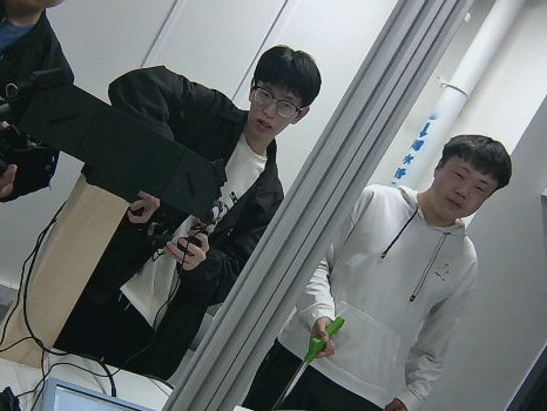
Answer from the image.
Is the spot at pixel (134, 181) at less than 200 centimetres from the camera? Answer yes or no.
Yes.
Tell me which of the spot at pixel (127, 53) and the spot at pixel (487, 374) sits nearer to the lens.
The spot at pixel (127, 53).
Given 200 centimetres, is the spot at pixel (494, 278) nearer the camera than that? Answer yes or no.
No.
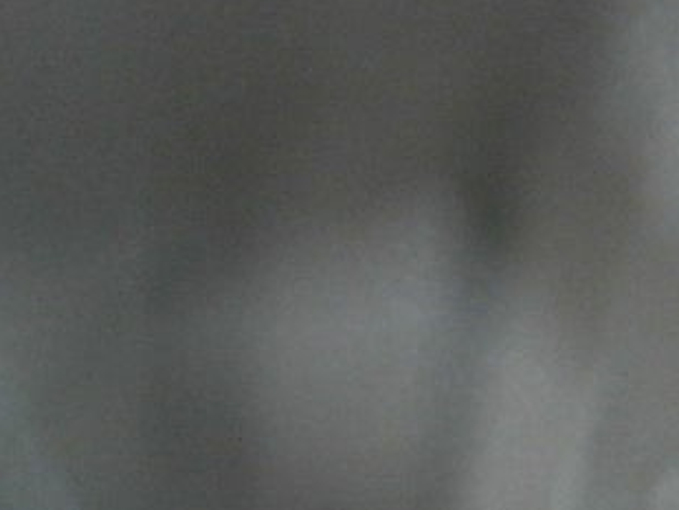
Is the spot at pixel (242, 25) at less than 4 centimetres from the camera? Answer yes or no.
No.
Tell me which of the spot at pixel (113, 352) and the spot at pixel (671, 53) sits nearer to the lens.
The spot at pixel (671, 53).
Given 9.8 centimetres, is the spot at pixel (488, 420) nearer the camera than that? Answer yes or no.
No.
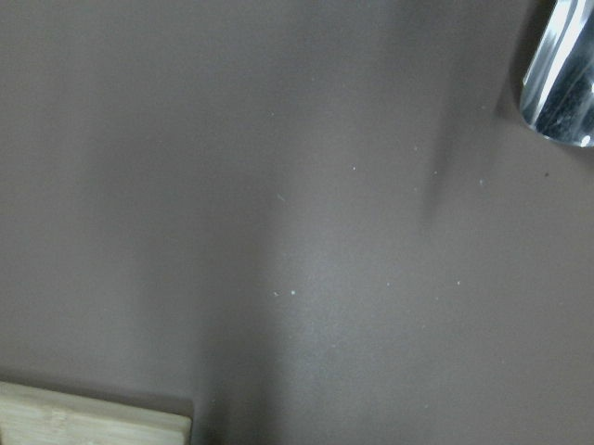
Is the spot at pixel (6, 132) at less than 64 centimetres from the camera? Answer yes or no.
Yes.
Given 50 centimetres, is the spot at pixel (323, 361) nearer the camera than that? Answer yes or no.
Yes.
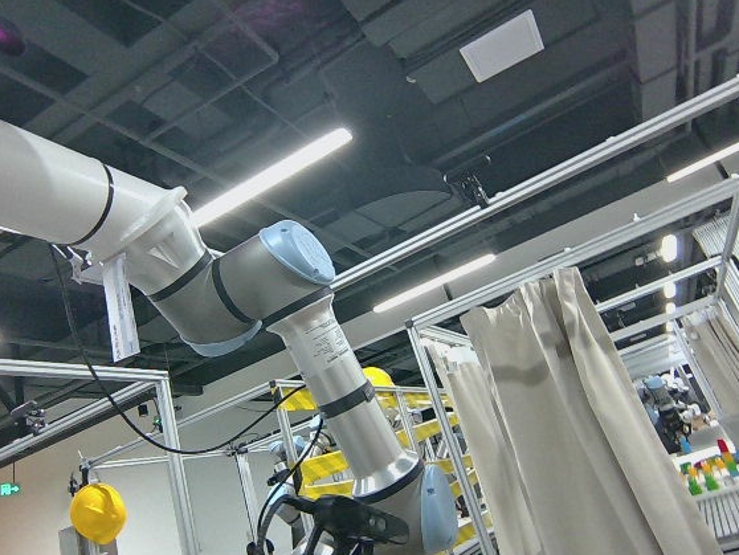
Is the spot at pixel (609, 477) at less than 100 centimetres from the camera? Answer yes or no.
No.
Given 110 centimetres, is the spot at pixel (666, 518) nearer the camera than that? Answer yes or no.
No.
